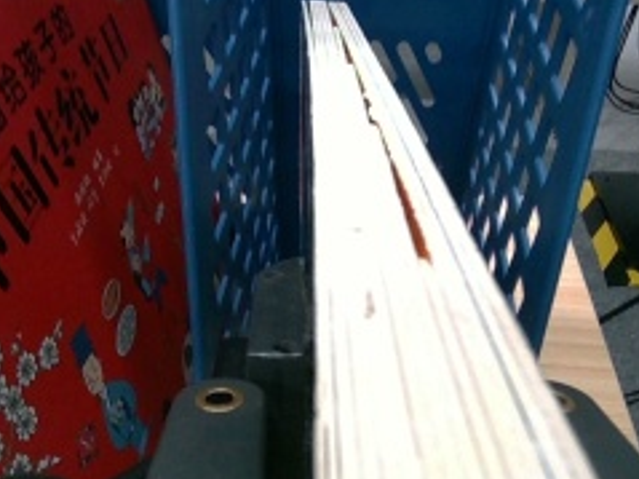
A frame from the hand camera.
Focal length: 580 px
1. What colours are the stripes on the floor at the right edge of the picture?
Yellow and black
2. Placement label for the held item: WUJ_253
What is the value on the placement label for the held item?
WUJ_253
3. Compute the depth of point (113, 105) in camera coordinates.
Approx. 17.5 cm
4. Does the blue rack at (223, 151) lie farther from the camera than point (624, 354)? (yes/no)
No
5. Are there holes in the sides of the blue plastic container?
Yes
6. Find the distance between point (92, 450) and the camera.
Approx. 13.9 cm
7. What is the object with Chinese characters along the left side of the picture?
A book
